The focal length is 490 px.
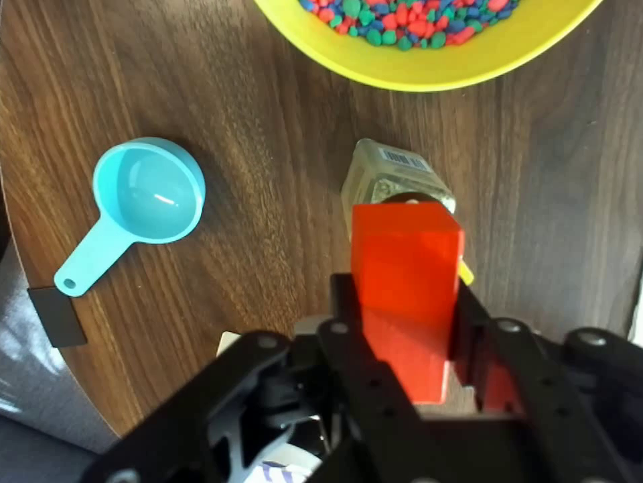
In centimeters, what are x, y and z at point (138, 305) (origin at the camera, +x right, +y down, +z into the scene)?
(-12.8, 4.5, 34.2)

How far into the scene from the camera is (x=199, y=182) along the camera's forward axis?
27.0cm

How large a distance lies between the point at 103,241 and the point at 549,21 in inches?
10.15

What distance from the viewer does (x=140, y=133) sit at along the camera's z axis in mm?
290

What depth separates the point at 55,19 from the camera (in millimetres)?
263

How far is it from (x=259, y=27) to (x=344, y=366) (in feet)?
0.727

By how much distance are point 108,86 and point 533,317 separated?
1.049 feet

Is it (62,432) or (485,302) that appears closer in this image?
(485,302)

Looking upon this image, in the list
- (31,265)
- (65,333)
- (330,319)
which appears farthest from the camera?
(65,333)

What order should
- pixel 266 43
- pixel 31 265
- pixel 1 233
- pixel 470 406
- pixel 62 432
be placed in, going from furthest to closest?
pixel 1 233 → pixel 62 432 → pixel 470 406 → pixel 31 265 → pixel 266 43

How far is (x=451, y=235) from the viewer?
0.465ft

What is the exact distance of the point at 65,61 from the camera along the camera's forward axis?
272mm

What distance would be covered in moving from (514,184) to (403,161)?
9.4cm

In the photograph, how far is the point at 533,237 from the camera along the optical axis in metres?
0.330

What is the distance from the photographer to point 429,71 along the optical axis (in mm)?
219

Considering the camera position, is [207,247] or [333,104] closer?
[333,104]

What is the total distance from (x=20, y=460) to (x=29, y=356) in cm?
26.3

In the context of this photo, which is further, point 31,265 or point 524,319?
point 524,319

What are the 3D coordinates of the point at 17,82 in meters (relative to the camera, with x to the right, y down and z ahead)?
(-0.173, -0.090, 0.276)

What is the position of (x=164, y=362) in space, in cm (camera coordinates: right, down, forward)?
(-11.7, 9.0, 36.4)

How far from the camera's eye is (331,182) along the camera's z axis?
1.011 ft

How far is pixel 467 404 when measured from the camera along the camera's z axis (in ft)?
1.275

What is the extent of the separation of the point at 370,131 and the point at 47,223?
214mm
